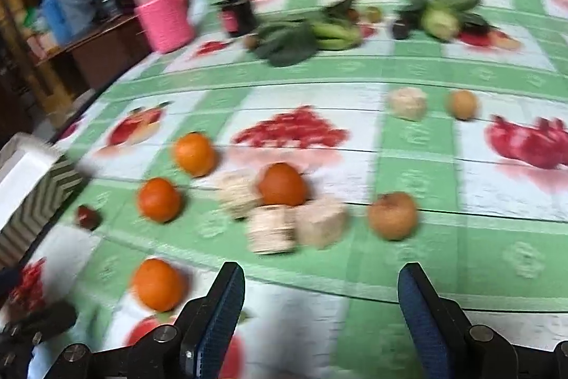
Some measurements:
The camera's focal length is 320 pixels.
If you sort the orange at 159,285 and the small brown fruit at 462,104 by x ascending, which is at index 0, the small brown fruit at 462,104 or the orange at 159,285?
the orange
Which way in the image would the orange at 159,285 need to slide to cover the brown round fruit at 392,216, left or right?
right
Does the brown round fruit at 392,216 lie within pixel columns 0 to width / 2?
no
If a curtain were drawn across the photo starting from the left edge, would the small brown fruit at 462,104 be hidden before the centre is?
no
